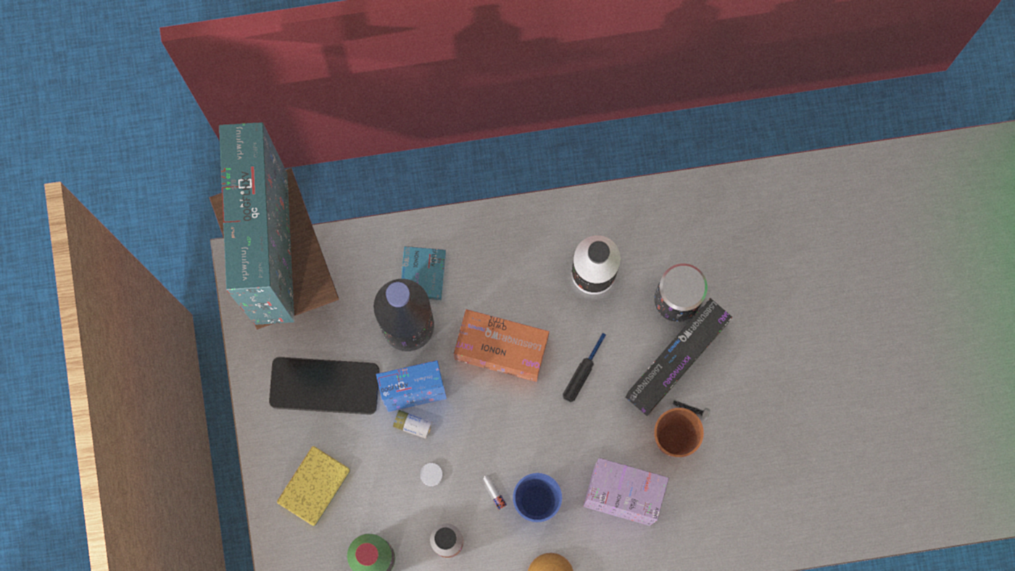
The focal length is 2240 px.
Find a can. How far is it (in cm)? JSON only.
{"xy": [680, 292], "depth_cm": 307.4}
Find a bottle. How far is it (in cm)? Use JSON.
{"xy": [595, 264], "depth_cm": 304.6}
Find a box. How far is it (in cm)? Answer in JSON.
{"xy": [425, 269], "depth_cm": 318.2}
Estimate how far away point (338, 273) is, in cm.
320.1
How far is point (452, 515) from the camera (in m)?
3.149
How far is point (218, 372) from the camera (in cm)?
389.9
